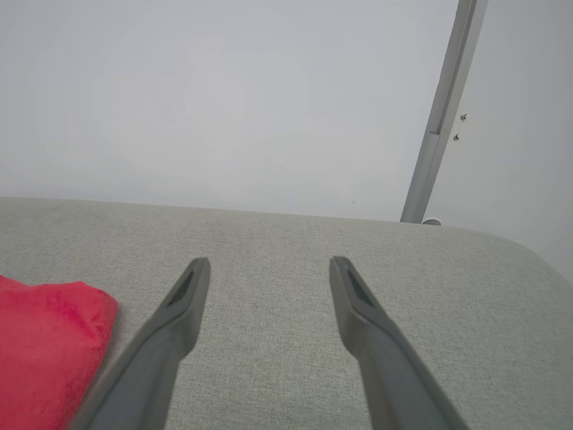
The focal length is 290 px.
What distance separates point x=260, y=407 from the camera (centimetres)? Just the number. 20.5
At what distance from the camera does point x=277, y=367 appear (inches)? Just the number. 9.0
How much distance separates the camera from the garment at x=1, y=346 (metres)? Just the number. 0.183
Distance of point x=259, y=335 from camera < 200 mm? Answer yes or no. No
